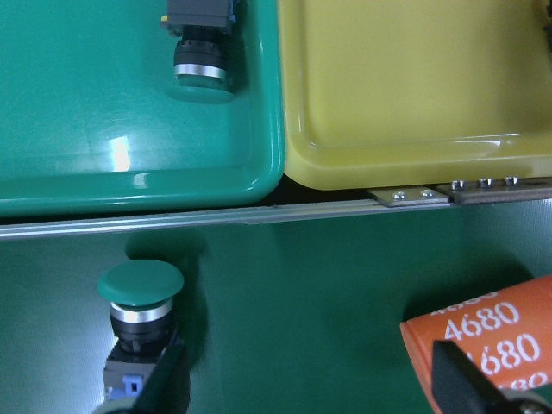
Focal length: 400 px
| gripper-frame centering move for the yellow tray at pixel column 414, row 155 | Right: 0.07 m, up: 0.08 m. |
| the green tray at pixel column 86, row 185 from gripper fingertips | 0.18 m. |
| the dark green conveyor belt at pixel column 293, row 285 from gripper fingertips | 0.09 m. |
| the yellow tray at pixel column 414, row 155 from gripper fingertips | 0.14 m. |
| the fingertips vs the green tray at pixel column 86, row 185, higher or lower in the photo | Lower. |
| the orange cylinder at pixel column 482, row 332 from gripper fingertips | 0.12 m. |
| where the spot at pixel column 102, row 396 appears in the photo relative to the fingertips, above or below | Below. |
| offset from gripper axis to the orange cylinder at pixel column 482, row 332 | Right: 0.10 m, down: 0.02 m. |
